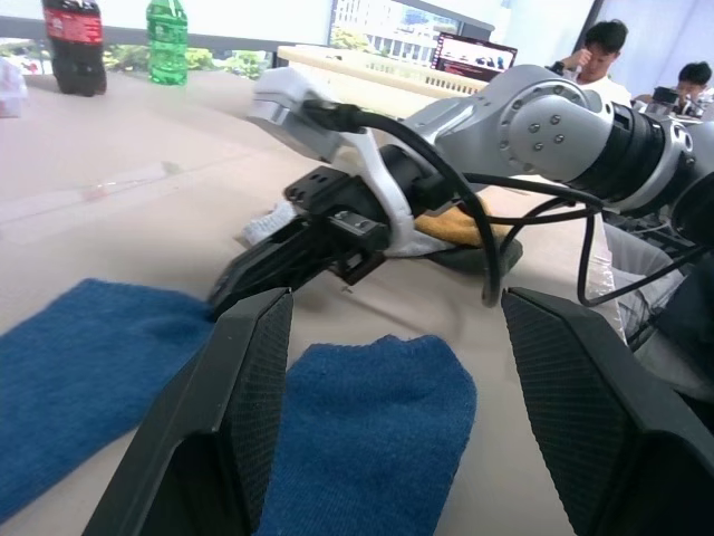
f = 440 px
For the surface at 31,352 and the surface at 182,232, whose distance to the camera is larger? surface at 182,232
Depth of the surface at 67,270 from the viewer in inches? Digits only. 9.4
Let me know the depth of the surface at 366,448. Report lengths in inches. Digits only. 6.5
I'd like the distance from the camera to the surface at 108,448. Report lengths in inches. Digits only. 6.0
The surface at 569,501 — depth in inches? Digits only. 2.8
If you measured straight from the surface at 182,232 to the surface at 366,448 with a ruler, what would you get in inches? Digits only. 8.2
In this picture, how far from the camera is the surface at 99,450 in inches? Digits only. 6.0
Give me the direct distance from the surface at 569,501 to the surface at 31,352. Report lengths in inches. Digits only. 8.3
